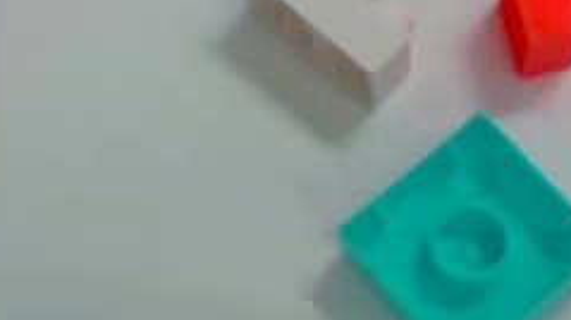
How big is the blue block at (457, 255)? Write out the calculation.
Physical size ≈ 3.2 cm
Edge pixels: (398, 309), (545, 178)
Size in pixels = √((545 − 398)² + (309 − 178)²) = 197 px
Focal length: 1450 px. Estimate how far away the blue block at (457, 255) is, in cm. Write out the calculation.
Depth = focal length × physical size ÷ size in pixels = 1450 × 3.2 ÷ 197 = 23.6 cm
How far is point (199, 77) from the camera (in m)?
0.269
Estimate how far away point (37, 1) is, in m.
0.279
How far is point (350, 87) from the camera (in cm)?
25.9
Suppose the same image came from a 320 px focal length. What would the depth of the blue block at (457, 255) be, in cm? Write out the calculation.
Depth = focal length × physical size ÷ size in pixels = 320 × 3.2 ÷ 197 = 5.2 cm
